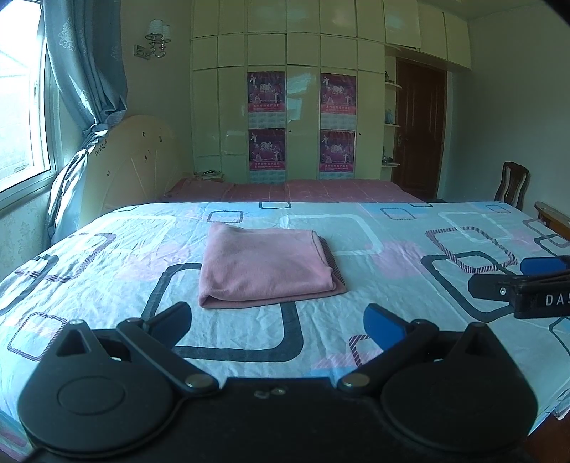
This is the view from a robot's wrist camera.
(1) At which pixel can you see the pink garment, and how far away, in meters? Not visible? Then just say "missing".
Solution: (267, 265), 0.46 m
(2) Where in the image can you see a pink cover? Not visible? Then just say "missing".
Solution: (303, 189)
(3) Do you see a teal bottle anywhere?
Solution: Nope.
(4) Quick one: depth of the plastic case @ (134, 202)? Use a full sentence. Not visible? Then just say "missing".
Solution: missing
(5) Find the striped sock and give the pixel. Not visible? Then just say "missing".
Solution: missing
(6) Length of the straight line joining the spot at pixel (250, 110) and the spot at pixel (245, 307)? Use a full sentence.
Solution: The spot at pixel (250, 110) and the spot at pixel (245, 307) are 2.50 m apart.
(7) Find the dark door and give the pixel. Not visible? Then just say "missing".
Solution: (419, 132)
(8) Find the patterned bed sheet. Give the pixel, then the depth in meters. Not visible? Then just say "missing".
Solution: (392, 256), 0.56 m
